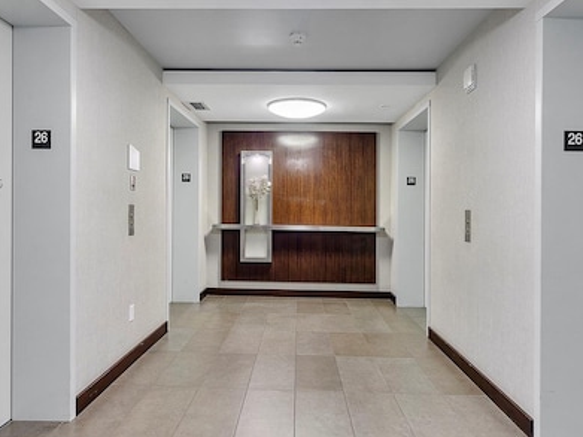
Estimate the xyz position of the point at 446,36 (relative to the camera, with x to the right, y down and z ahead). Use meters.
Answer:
(1.24, -1.46, 3.47)

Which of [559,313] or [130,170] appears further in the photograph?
[130,170]

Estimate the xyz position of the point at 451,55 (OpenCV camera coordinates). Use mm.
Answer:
(1421, -1454, 3872)

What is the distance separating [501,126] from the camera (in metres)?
2.88

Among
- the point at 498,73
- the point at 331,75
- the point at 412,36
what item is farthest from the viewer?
the point at 331,75

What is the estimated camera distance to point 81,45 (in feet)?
8.74

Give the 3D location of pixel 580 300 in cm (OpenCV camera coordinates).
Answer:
(155, 43, 243)

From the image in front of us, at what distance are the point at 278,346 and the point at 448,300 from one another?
1588 millimetres

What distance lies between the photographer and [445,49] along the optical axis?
378 cm

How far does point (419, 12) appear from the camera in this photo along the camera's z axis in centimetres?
299

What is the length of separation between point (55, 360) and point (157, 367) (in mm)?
1069

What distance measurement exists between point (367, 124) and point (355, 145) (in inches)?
13.8

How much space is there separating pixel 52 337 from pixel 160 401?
0.81 metres

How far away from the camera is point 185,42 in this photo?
359cm

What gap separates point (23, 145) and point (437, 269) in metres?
3.59

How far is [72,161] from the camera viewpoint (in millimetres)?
2584

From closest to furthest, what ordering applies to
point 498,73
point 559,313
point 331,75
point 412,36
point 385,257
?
point 559,313, point 498,73, point 412,36, point 331,75, point 385,257

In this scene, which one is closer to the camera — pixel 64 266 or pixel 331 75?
pixel 64 266

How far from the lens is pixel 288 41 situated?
11.6 feet

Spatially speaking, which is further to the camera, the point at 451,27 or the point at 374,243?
the point at 374,243

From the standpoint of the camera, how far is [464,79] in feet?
11.3

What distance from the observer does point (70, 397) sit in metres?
2.70

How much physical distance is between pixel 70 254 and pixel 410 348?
3.06 metres
